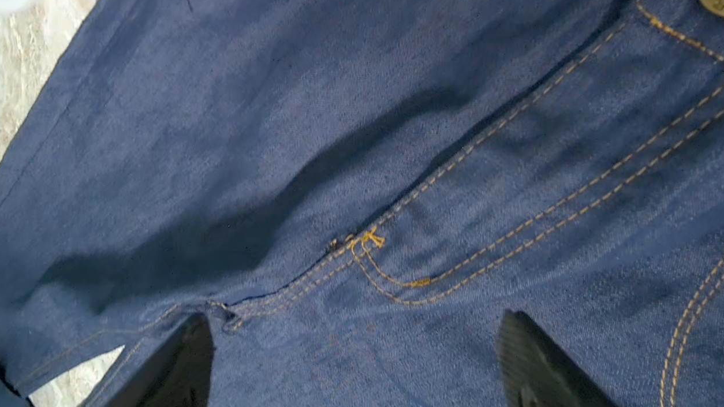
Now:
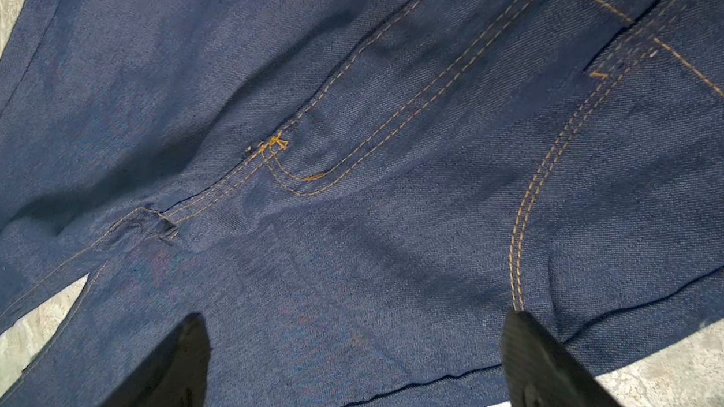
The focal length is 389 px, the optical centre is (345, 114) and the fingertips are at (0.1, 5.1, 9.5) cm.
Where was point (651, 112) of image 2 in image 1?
out of view
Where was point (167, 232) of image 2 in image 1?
[229, 320]
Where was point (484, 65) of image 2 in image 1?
[662, 182]
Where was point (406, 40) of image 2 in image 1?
[539, 134]
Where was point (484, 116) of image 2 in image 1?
[654, 238]
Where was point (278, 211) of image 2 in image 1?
[371, 315]
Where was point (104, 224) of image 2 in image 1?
[157, 312]
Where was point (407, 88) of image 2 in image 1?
[546, 193]
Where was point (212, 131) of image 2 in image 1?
[288, 219]
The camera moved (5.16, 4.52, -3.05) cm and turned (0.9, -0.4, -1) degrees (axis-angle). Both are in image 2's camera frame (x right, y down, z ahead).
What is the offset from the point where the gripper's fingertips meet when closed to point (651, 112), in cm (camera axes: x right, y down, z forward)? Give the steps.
In image 1: out of view, so can't triangulate
Depth by eye ≈ 16.5 cm
Right of the camera = (x - centre x) · depth / focal length = (651 - 345) · 16.5 / 389 = 13.0 cm
Down from the camera = (y - centre y) · depth / focal length = (112 - 114) · 16.5 / 389 = -0.1 cm
Offset = (right, down, depth) - fingertips = (13.0, -0.1, 16.5) - (0.1, 5.1, 9.5) = (12.9, -5.2, 7.0) cm
Between the fingers? no
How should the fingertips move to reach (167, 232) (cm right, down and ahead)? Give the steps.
In image 1: (229, 320)
Lens distortion: small
Corrected for the turn = (229, 320) rotated by (-0.9, 0.4, 1) degrees = (227, 325)
Disparity in y = 325 - 232 = 93 px
Pixels from centre = 325 - 114 = 211 px
Depth = (focal length · move down - pixels from centre · move ahead) / disparity = (389 · 4.52 - 211 · (-3.05)) / 93 = (1758.28 - (-643.55)) / 93 = 2401.83 / 93 = 25.8 cm
Right of the camera ≈ -11.9 cm
Down from the camera ≈ 7.3 cm
Offset = (right, down, depth) - fingertips = (-11.9, 7.3, 25.8) - (0.1, 5.1, 9.5) = (-12.0, 2.2, 16.3) cm
Between the fingers? no
